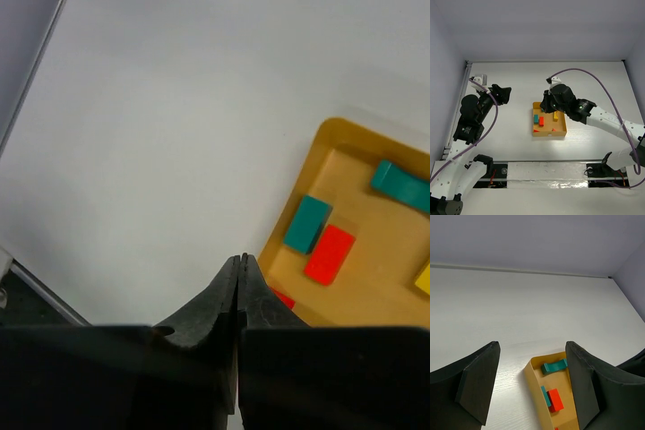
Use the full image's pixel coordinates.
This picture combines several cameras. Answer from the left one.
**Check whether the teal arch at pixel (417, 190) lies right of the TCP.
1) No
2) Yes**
2

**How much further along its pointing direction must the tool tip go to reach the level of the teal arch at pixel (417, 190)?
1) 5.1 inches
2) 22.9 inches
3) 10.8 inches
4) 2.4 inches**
1

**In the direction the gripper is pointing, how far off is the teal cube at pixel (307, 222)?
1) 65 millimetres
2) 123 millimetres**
2

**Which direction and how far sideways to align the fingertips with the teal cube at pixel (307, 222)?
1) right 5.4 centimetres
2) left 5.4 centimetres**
1

